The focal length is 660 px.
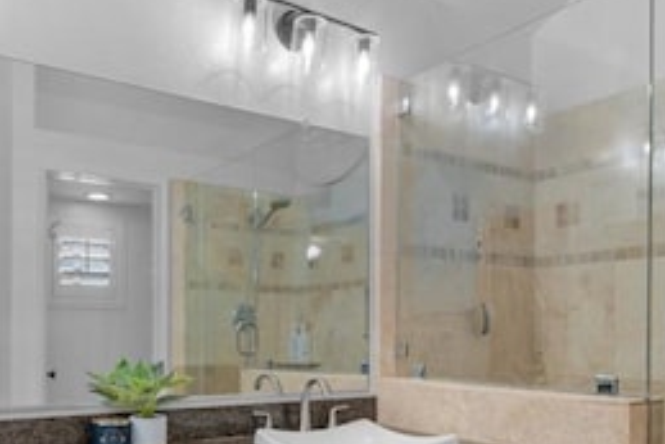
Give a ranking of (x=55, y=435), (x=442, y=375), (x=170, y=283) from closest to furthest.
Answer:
(x=55, y=435), (x=170, y=283), (x=442, y=375)

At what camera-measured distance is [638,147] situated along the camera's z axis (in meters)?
2.42

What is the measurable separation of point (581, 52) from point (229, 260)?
1.45 meters

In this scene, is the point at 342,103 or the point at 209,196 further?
the point at 342,103

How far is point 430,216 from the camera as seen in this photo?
8.69 ft

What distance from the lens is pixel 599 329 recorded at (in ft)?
8.04

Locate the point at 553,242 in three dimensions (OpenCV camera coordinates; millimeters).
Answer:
(823, 107, 2691)

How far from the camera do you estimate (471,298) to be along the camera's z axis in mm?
2598

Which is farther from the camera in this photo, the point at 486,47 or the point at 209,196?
the point at 486,47

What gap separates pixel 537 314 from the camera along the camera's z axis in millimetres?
2585

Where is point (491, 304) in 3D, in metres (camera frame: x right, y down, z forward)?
(0.59, 0.34, 2.61)

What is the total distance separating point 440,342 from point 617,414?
77 centimetres

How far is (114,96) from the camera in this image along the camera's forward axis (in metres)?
1.96

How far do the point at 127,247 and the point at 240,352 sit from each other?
0.53 metres

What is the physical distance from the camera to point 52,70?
184 cm

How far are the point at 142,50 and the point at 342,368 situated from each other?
4.26 feet

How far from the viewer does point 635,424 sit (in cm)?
178

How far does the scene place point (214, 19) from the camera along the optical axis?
7.45 ft

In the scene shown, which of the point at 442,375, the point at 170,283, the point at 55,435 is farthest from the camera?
the point at 442,375

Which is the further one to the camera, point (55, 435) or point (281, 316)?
point (281, 316)

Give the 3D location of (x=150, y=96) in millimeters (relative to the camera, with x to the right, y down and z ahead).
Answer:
(-574, -374, 2044)

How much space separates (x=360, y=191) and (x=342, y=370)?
0.68 metres

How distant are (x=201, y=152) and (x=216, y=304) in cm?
49
